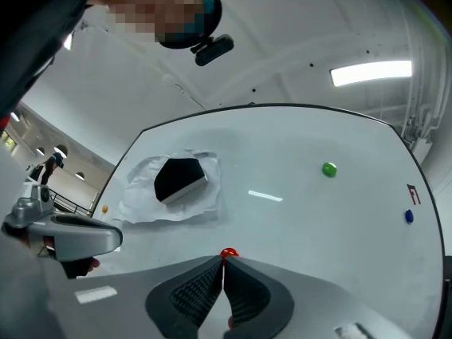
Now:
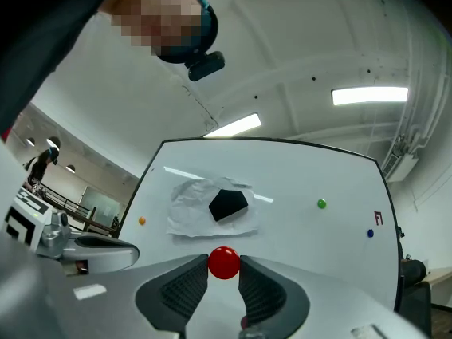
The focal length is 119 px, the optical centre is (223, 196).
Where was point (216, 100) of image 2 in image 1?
[214, 98]
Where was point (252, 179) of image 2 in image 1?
[220, 147]
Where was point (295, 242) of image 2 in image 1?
[284, 236]
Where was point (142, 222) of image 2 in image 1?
[104, 211]
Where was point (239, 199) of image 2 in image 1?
[191, 169]
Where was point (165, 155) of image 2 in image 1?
[141, 142]
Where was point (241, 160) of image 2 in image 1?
[211, 130]
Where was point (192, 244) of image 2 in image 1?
[136, 234]
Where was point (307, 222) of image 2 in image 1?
[306, 200]
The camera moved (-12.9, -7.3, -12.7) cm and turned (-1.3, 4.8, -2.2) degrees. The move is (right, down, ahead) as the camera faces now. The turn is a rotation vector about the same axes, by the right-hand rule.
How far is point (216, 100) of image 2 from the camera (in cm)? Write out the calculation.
In image 1: (214, 98)
Lens distortion: too large to triangulate
Estimated depth ≈ 205.3 cm
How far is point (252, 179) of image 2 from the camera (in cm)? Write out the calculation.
In image 1: (220, 147)
Lens distortion: small
Without the rotation = (220, 147) rotated by (1.3, -4.8, 2.2) degrees = (212, 143)
Disparity in x = 212 − 252 = -40 px
Pixels from centre = 212 − 223 = -11 px
Depth = (focal length × move right − pixels from centre × move ahead) / disparity = (119 × (-12.9) − (-11) × (-12.7)) / (-40) = (-1535.1 − 139.7) / (-40) = -1674.8 / (-40) = 41.9 cm
